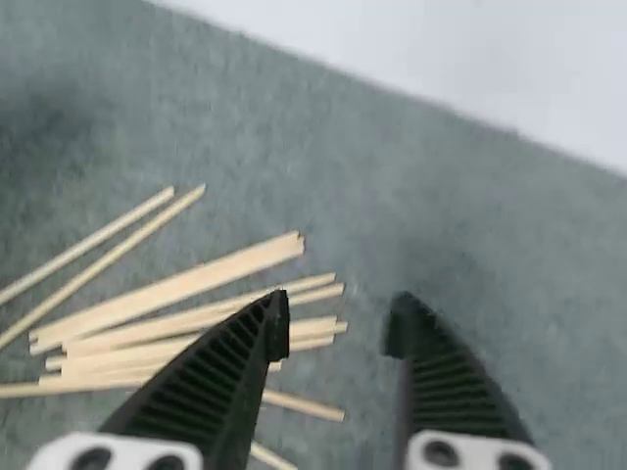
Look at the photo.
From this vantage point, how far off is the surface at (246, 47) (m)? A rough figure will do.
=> Estimated at 0.39 m.
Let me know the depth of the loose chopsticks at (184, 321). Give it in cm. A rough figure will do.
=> Its depth is about 31 cm.
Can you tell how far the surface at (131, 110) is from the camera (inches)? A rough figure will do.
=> Looks like 14 in.
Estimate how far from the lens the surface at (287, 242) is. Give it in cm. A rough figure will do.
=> Close to 34 cm.
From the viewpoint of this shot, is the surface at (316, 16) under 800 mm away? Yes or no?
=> yes
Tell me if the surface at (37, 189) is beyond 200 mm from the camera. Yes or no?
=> yes
